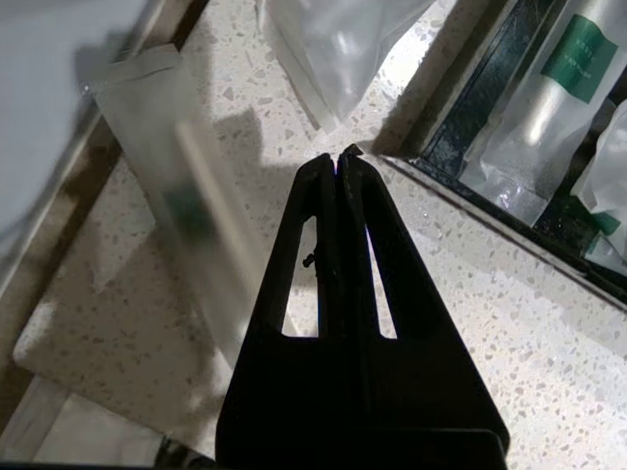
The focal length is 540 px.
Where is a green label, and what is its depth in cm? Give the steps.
Position in the image: (581, 57)
Endpoints: (564, 87), (598, 27)
Span in pixels = sqrt((598 - 564)**2 + (87 - 27)**2) = 69 px
Real span ~ 2.8 cm
Distance from the camera = focal length * real span / span in pixels = 540 * 2.8 / 69 = 21.9 cm
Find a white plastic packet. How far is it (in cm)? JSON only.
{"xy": [351, 0], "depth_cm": 22.0}
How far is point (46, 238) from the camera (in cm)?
47.6
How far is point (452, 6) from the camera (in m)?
0.249
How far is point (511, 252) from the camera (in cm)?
25.9
